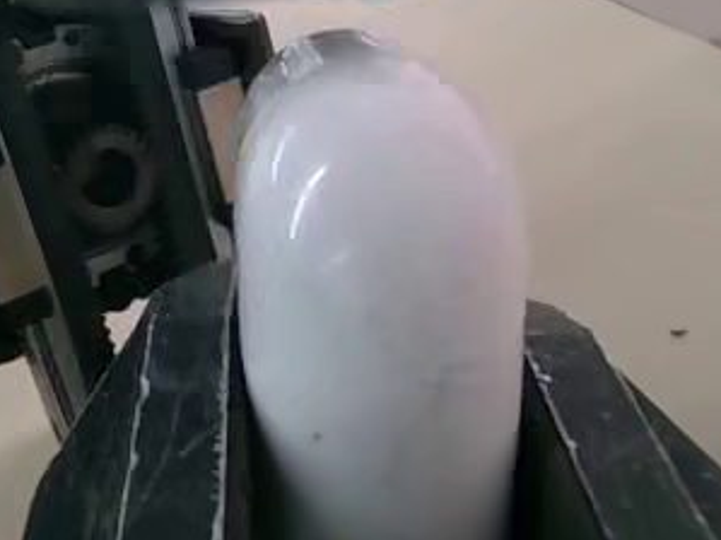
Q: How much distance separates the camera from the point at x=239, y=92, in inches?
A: 5.4 inches
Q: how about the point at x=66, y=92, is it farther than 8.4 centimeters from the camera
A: yes
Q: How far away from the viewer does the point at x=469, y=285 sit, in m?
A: 0.064 meters
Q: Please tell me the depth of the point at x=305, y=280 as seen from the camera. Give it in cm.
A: 6.4 centimeters
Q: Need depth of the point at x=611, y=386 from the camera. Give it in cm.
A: 7.2 centimeters
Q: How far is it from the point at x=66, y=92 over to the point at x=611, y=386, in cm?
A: 8.7 centimeters
